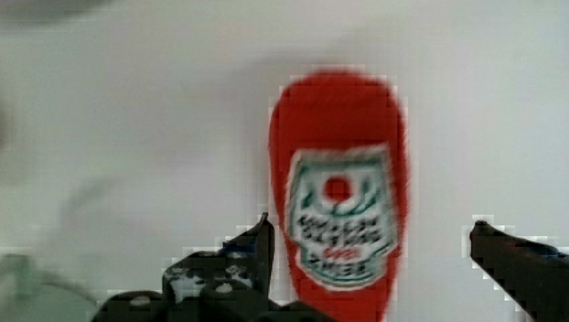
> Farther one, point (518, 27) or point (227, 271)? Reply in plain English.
It's point (518, 27).
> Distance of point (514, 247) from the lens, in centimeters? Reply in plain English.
I'd say 14.0 cm.
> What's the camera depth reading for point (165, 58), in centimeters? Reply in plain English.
Estimated at 22.7 cm.
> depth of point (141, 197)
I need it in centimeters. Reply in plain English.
22.6 cm.
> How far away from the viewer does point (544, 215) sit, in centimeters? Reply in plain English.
Somewhere near 22.0 cm.
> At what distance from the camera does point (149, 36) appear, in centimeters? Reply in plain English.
I'd say 22.7 cm.
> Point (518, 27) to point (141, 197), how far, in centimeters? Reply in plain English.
Roughly 22.6 cm in a straight line.
